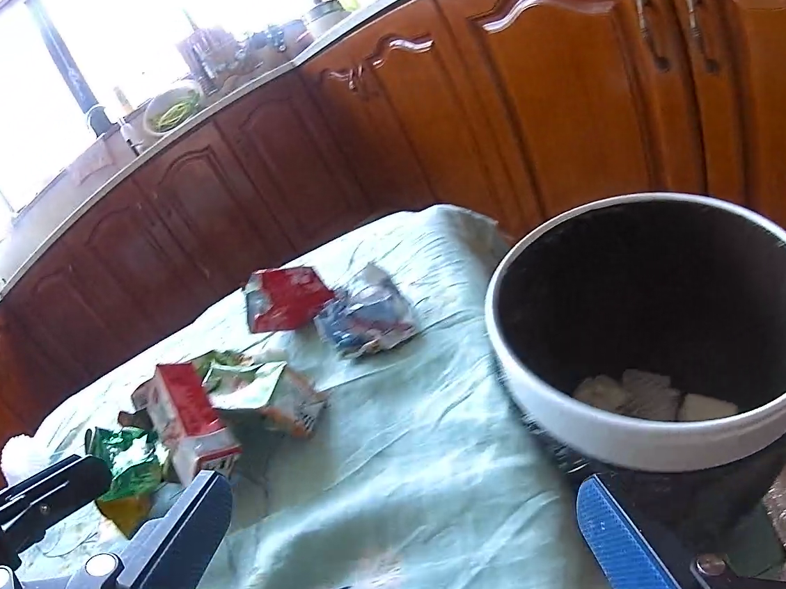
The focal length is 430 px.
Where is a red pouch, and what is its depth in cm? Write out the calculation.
Position in the image: (286, 297)
Edges: (287, 267), (292, 329)
Apparent size = sqrt((292 - 287)**2 + (329 - 267)**2) = 62 px
Actual size ~ 5.4 cm
Depth = focal length * actual size / apparent size = 430 * 5.4 / 62 = 37.5 cm
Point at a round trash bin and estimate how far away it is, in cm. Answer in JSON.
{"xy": [696, 291], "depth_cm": 26.4}
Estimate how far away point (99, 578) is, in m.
0.060
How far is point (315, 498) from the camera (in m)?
0.231
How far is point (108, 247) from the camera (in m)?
1.257
